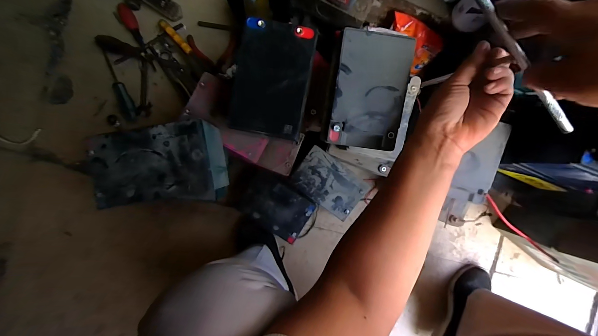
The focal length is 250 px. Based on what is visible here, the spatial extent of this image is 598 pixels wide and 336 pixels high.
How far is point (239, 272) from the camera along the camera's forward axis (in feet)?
0.83

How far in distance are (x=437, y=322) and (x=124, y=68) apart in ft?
3.23

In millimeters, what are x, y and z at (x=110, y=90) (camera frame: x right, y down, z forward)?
(-449, -185, 604)

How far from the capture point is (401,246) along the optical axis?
270 mm

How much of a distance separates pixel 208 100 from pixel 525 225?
78.8 centimetres

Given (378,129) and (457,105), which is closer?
(457,105)

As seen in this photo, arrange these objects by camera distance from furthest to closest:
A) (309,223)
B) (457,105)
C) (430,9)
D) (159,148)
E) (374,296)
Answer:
1. (309,223)
2. (430,9)
3. (159,148)
4. (457,105)
5. (374,296)

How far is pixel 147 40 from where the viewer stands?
2.042 ft

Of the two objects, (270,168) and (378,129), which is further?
(270,168)

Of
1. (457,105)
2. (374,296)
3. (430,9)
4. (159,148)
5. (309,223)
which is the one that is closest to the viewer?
(374,296)

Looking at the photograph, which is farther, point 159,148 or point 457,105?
point 159,148

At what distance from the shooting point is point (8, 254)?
56.0 centimetres

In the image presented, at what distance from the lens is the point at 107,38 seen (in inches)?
25.22

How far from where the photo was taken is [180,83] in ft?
2.04

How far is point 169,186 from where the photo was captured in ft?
1.08

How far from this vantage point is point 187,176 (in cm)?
32.7

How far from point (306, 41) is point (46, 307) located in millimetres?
785

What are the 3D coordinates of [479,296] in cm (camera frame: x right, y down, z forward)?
(37.4, 26.6, 52.6)

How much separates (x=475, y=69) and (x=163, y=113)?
63.9 centimetres

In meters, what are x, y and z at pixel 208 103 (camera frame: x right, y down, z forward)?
(-0.154, -0.111, 0.436)

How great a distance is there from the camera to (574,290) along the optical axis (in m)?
0.67

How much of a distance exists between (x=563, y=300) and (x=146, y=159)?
3.364ft

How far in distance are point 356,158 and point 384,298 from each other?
0.33 meters
